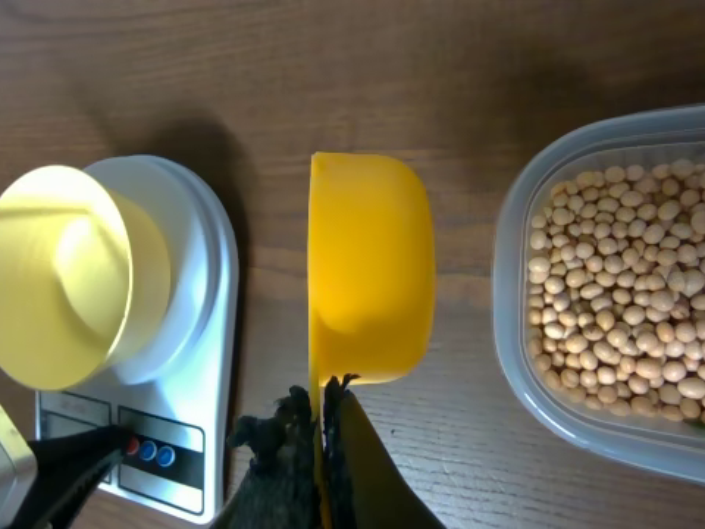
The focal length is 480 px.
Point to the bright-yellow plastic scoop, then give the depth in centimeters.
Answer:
(370, 265), 10.2 centimeters

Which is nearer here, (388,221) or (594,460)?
(388,221)

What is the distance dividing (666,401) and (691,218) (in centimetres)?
6.6

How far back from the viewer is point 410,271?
0.104 meters

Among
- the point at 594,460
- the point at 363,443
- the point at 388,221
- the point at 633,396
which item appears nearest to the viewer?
the point at 363,443

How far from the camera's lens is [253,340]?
11.32 inches

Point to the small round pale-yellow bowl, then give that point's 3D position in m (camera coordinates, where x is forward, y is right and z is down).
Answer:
(59, 279), at (0.282, -0.185, 0.010)

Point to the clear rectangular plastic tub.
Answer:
[514,294]

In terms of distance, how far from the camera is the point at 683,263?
181 millimetres

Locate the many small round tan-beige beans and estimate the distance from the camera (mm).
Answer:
(661, 294), 180 mm

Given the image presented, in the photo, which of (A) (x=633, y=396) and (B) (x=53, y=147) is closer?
(A) (x=633, y=396)

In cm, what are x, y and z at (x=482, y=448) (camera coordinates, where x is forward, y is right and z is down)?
(24.6, 6.4, 9.2)

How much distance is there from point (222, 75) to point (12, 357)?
213 millimetres

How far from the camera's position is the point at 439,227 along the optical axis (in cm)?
25.9

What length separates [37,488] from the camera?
226mm

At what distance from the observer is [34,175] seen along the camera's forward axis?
0.783 feet

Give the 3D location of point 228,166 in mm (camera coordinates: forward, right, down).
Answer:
(300, -80, -63)

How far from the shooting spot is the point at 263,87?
0.971ft

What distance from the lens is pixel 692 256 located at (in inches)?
7.06

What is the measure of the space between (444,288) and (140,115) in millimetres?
242

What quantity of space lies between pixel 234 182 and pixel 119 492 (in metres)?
0.214
